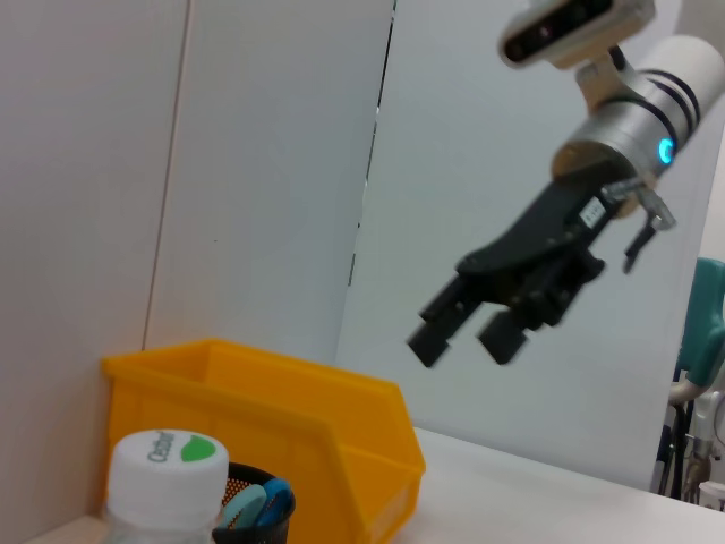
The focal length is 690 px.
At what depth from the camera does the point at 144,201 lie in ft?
1.687

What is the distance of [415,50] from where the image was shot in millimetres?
872

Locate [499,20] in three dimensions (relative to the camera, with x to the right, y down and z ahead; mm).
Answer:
(173, -304, 830)

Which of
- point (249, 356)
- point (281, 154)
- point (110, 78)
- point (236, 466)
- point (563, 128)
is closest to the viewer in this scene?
point (236, 466)

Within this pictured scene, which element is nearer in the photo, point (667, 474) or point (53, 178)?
point (53, 178)

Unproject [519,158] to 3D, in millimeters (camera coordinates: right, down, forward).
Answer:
(198, -141, 829)

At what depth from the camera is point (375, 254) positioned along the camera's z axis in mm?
904

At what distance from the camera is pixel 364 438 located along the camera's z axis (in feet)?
1.861

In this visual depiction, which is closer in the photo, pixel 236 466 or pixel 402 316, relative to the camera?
pixel 236 466

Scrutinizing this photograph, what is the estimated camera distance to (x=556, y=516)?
2.170 feet

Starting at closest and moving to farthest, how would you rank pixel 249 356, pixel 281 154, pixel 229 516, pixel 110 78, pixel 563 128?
pixel 229 516
pixel 110 78
pixel 249 356
pixel 281 154
pixel 563 128

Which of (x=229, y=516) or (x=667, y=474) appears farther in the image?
(x=667, y=474)

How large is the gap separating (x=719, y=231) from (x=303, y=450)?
2180 millimetres

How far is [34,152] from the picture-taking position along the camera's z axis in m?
0.415

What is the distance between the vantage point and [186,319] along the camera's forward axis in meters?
0.593

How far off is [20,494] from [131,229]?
0.193 metres

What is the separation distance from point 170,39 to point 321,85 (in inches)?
10.12

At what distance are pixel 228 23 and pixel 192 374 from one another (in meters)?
0.296

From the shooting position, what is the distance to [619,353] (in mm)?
797

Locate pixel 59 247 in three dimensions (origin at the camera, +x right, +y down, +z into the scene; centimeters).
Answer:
(-18.9, -1.8, 44.7)

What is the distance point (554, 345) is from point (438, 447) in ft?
0.600

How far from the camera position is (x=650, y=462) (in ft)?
2.578

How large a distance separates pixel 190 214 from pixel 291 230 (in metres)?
0.184
